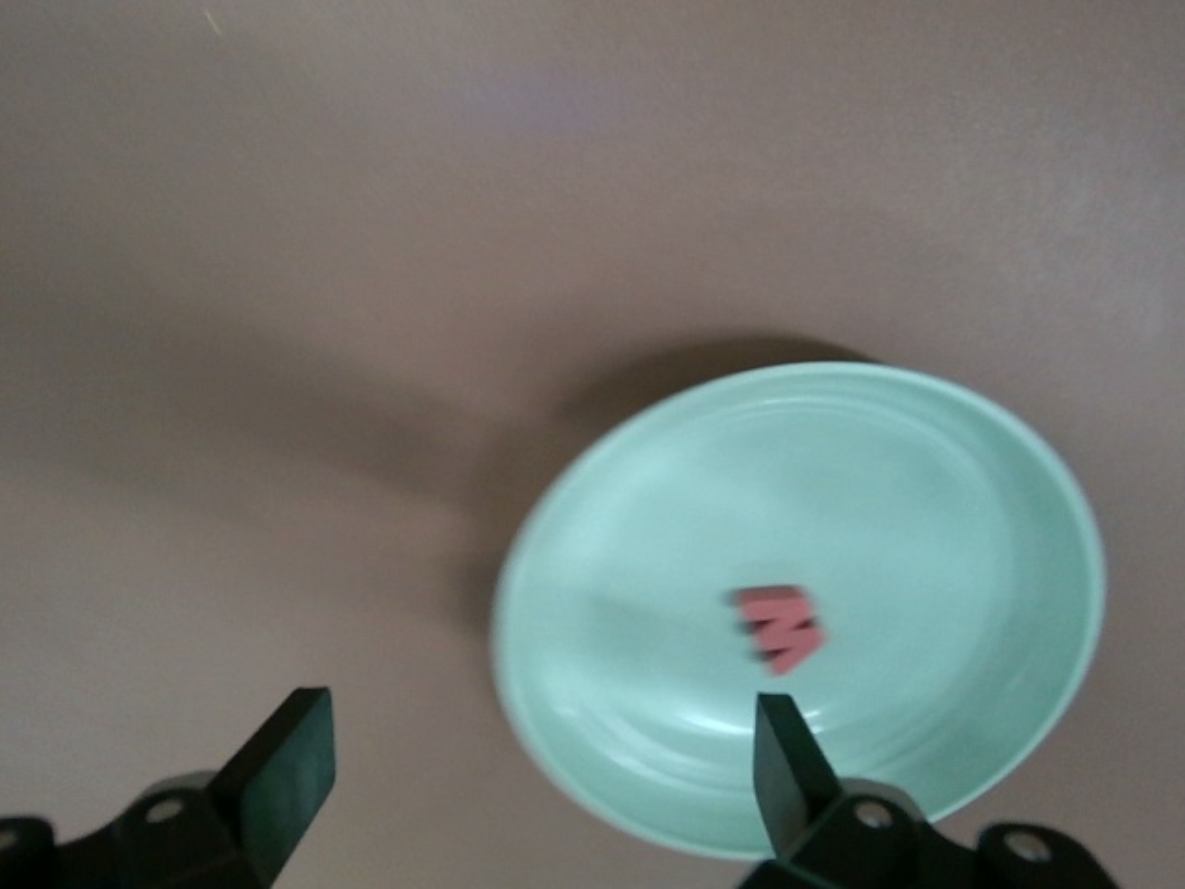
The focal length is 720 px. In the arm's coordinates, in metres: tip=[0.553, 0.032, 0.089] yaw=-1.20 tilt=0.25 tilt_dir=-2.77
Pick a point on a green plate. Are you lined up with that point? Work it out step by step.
Green plate: pixel (558, 554)
Where the gripper would land: (561, 546)
Gap right in the image ≈ -0.001 m
Gap up in the image ≈ -0.005 m
Image right, in the arm's axes = (cos(yaw), sin(yaw)) = (cos(-1.20), sin(-1.20)) = (0.362, -0.932)
Image up, in the arm's axes = (-sin(yaw), cos(yaw)) = (0.932, 0.362)
Move = gap right · image right + gap up · image up = -0.001 · (0.362, -0.932) + (-0.005) · (0.932, 0.362) = (-0.005, -0.001) m
Goal = tip + move = (0.553, 0.032) + (-0.005, -0.001) = (0.548, 0.031) m
Length of the move = √((-0.005)² + (-0.001)²) = 0.005 m
Lined up (within 0.02 m)? 0.005 < 0.02, so yes
